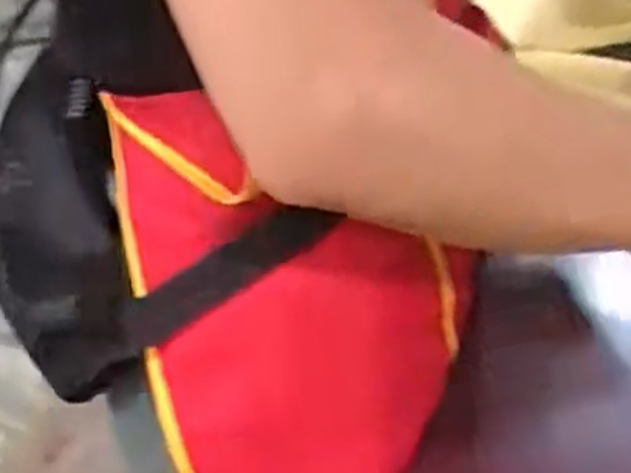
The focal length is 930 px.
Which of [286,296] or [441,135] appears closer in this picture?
[441,135]

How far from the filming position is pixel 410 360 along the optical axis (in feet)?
1.526

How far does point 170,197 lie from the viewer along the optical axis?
1.449ft

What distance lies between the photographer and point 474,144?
0.988ft

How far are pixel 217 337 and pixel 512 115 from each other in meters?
0.205

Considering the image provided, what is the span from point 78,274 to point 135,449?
0.383 ft

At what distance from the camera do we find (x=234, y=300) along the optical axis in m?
0.442

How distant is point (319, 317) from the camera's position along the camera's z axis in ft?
1.467

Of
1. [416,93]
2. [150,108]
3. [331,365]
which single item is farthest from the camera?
[331,365]

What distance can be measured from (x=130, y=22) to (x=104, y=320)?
170 millimetres

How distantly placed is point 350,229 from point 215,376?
105 millimetres

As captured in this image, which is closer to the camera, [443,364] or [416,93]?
[416,93]

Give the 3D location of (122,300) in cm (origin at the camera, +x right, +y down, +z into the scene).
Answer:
(-9.6, 3.2, 45.6)

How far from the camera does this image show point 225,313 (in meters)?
0.445

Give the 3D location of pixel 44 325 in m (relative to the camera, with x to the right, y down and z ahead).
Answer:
(-0.139, 0.046, 0.463)

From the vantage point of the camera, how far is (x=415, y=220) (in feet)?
1.054

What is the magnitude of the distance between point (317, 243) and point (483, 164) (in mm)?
133

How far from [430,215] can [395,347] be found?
0.153m

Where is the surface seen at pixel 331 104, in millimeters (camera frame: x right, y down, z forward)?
(5, -41, 287)

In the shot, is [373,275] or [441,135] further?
[373,275]

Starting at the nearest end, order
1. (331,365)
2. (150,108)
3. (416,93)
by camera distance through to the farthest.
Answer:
(416,93), (150,108), (331,365)

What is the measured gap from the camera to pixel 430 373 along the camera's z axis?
18.53 inches

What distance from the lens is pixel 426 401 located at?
0.477 metres
